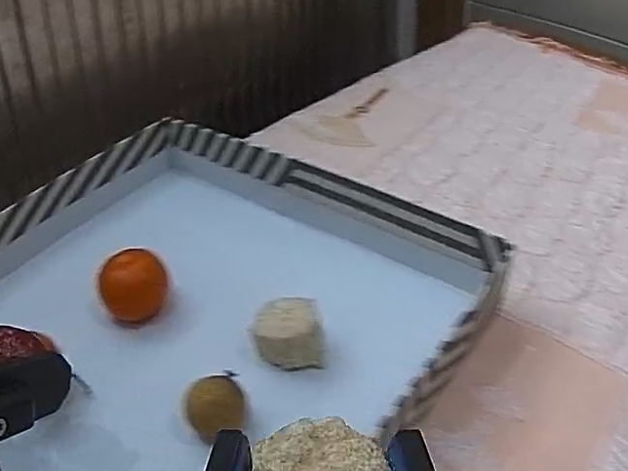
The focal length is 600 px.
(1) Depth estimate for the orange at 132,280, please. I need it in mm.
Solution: roughly 254 mm
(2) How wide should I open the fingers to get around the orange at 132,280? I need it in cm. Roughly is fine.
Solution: roughly 3 cm
